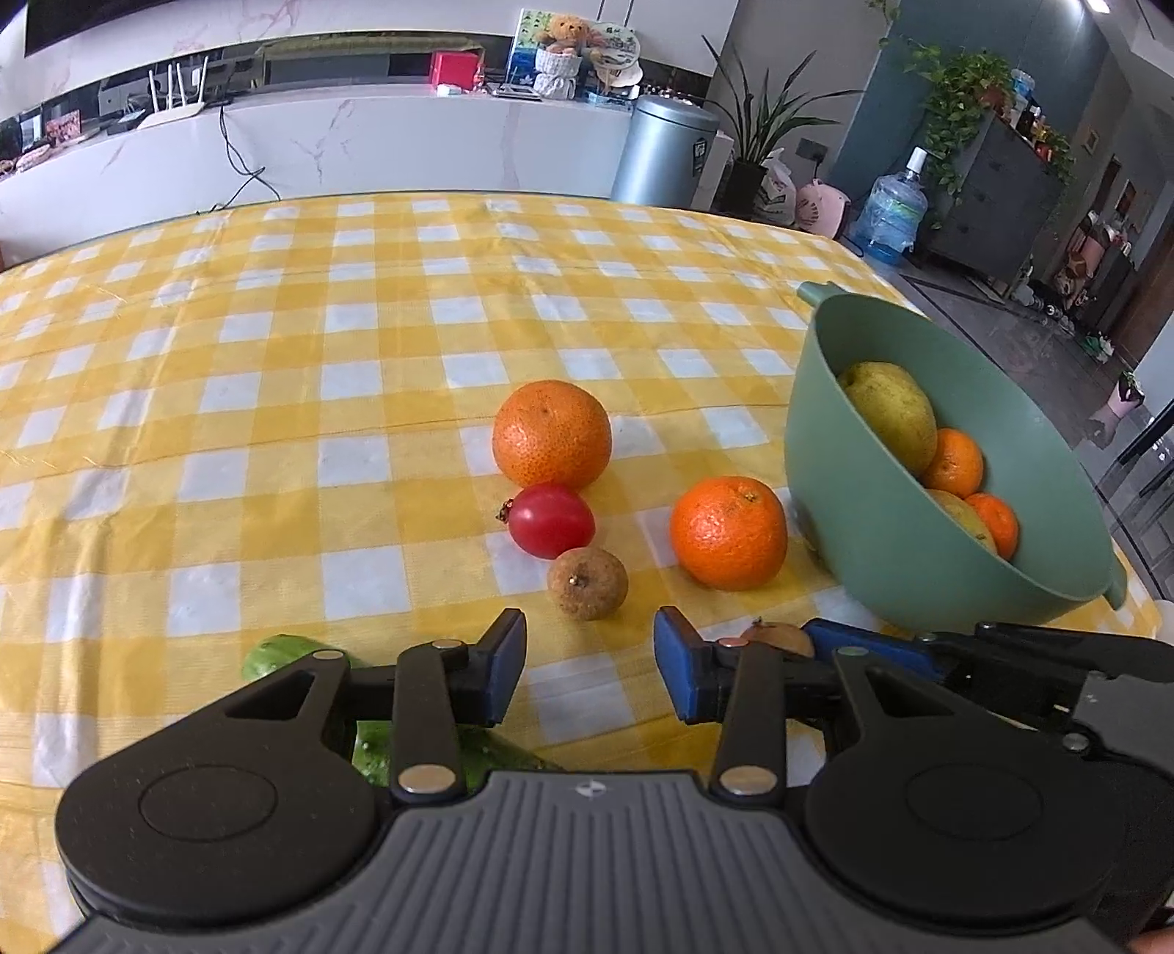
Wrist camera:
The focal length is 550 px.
**Question:** Should a rope on the green bowl at (866,528) be pulled leftwards to centre it in the frame?
**Answer:** yes

**Question:** Someone sees this photo directly on a screen. Which half, left or right, should they look at to find the part of the green bowl at (866,528)?
**Answer:** right

